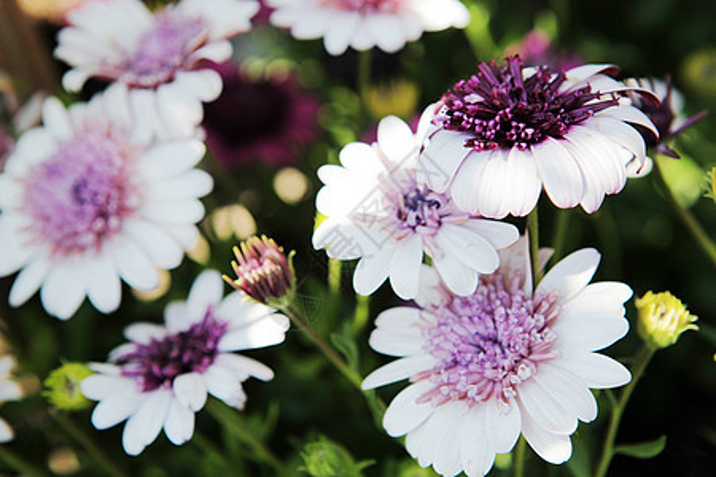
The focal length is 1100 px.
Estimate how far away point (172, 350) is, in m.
0.252
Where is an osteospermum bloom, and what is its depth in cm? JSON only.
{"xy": [533, 139], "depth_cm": 22.2}
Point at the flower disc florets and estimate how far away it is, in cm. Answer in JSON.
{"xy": [517, 105], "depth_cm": 22.3}
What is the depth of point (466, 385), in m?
0.224
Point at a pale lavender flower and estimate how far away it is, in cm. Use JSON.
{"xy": [182, 364], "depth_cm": 24.9}
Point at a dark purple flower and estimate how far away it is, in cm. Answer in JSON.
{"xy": [258, 118], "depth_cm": 36.9}
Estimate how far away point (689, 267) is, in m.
0.345
